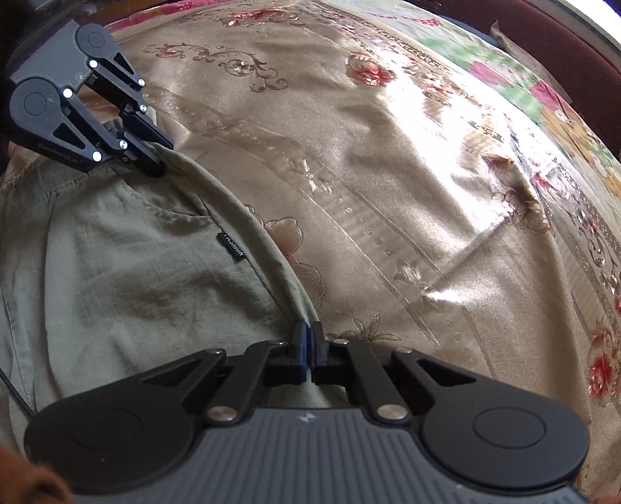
Question: Please report the distance between the lens and the point at column 156, row 259. Use a full sentence.
Answer: Looking through the camera, the point at column 156, row 259 is about 161 mm away.

Question: What's the z-distance of the point at column 227, row 313 from the camera? Use a full sentence.
Answer: From the viewpoint of this photo, the point at column 227, row 313 is 156 mm away.

Question: Camera distance of the small black label? Use a full sentence.
Answer: In camera coordinates, the small black label has a depth of 169 mm.

